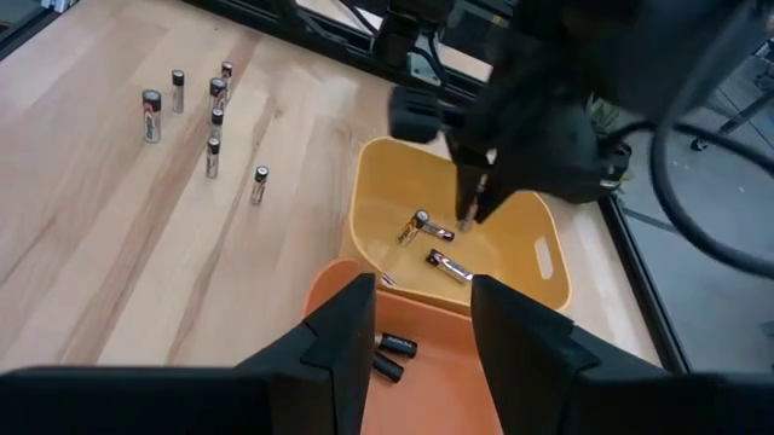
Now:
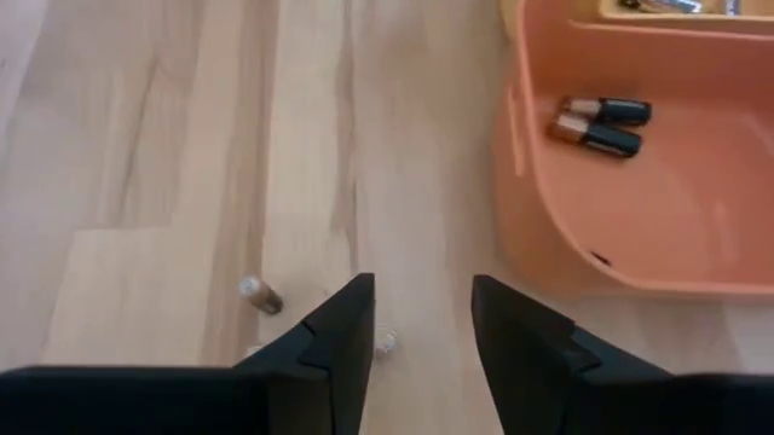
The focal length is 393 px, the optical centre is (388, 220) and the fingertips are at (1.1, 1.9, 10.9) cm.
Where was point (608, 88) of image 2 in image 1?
[402, 327]
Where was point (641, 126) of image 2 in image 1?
[412, 358]
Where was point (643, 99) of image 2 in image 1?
[413, 339]
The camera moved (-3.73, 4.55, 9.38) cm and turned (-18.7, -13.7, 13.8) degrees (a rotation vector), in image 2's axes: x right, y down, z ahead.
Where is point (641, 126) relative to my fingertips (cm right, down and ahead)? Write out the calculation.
Same point in image 1: (412, 358)
Lens distortion: small
Without the rotation = (412, 358) rotated by (18.7, 13.7, -13.8) degrees = (523, 208)
Parallax in x = 523 - 641 = -118 px
Pixels from centre = 523 - 388 = 135 px
Depth = (focal length * move right - pixels from centre * move ahead) / parallax = (393 * (-3.73) - 135 * 9.38) / (-118) = (-1465.89 - 1266.3) / (-118) = -2732.19 / (-118) = 23.2 cm
Right of the camera ≈ 15.1 cm
Down from the camera ≈ -5.6 cm
Offset = (right, down, depth) - fingertips = (15.1, -5.6, 23.2) - (1.1, 1.9, 10.9) = (14.0, -7.5, 12.3) cm
Between the fingers? no
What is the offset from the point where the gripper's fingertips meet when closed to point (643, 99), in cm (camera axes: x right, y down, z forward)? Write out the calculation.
Same point in image 1: (413, 339)
Lens distortion: small
Without the rotation = (413, 339) rotated by (18.7, 13.7, -13.8) degrees = (521, 190)
Parallax in x = 521 - 643 = -122 px
Pixels from centre = 521 - 388 = 133 px
Depth = (focal length * move right - pixels from centre * move ahead) / parallax = (393 * (-3.73) - 133 * 9.38) / (-122) = (-1465.89 - 1247.54) / (-122) = -2713.43 / (-122) = 22.2 cm
Right of the camera ≈ 14.6 cm
Down from the camera ≈ -7.0 cm
Offset = (right, down, depth) - fingertips = (14.6, -7.0, 22.2) - (1.1, 1.9, 10.9) = (13.5, -8.9, 11.3) cm
Between the fingers? no
